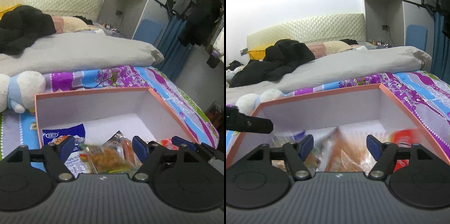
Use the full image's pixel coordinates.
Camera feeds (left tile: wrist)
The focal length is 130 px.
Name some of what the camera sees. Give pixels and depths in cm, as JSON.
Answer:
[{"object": "floral bedsheet", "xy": [9, 130], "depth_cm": 25.6}]

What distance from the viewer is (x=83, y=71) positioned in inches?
17.80

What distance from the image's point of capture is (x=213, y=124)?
130.6 cm

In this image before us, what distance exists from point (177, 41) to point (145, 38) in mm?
785

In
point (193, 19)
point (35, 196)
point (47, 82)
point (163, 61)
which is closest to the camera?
point (35, 196)

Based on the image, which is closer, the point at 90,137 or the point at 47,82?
the point at 90,137

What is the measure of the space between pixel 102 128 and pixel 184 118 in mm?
433

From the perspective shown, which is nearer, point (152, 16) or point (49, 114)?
point (49, 114)

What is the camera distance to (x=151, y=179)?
0.199 feet

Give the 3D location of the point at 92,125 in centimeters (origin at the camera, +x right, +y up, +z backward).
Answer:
(-5.7, -3.9, -37.1)

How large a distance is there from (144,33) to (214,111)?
4.642 ft

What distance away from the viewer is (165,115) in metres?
0.364

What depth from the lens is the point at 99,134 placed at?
1.179 feet

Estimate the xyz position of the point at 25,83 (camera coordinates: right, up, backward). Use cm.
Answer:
(-21.6, 7.0, -26.7)

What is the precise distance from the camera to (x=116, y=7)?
1.545 meters

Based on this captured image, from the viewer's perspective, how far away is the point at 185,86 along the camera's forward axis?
2.049 meters

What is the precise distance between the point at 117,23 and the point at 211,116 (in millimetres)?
1967

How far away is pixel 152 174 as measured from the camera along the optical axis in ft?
0.210
